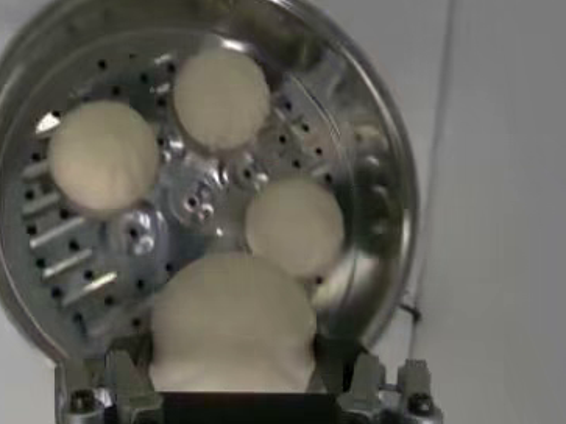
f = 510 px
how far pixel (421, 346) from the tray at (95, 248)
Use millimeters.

about 400 mm

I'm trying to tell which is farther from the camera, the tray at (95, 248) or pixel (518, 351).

pixel (518, 351)

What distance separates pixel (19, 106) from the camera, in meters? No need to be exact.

about 0.33 m

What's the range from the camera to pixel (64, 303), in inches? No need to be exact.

about 13 in

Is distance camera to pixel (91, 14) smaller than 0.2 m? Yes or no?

no

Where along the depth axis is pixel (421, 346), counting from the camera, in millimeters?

about 598 mm

